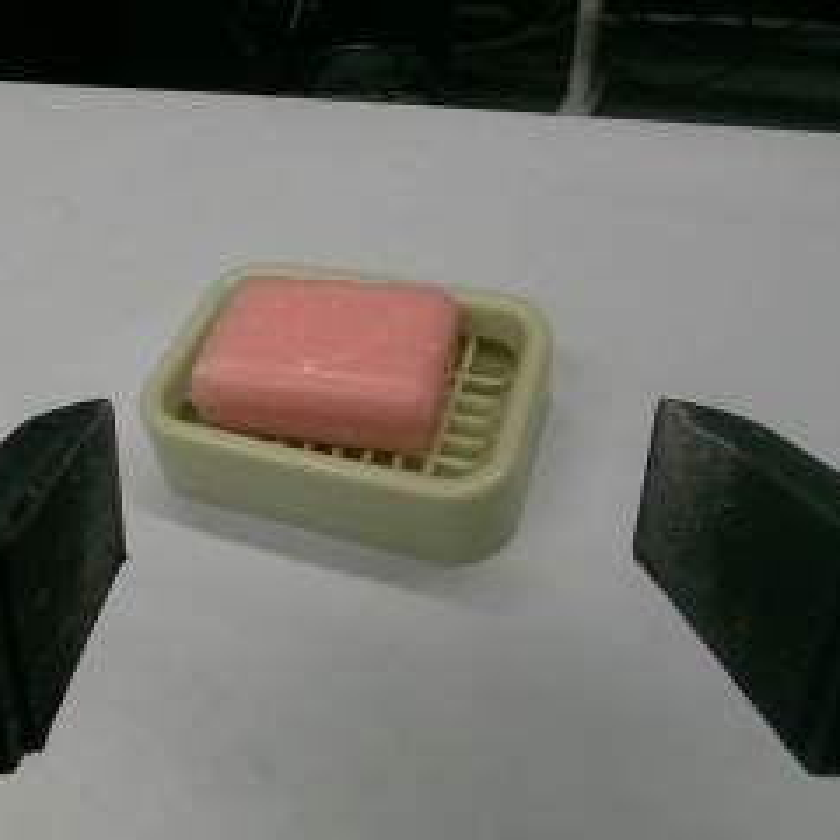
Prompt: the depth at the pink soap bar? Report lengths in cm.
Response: The estimated depth of the pink soap bar from the camera is 22.7 centimeters.

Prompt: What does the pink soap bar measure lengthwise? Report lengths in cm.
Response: The object referred to as the pink soap bar is roughly 7.7 centimeters long.

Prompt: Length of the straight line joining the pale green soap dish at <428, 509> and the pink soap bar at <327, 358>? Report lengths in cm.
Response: The straight-line distance between the pale green soap dish at <428, 509> and the pink soap bar at <327, 358> is 5.4 centimeters.

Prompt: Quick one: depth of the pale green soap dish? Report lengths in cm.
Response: The depth at the pale green soap dish is 21.0 centimeters.

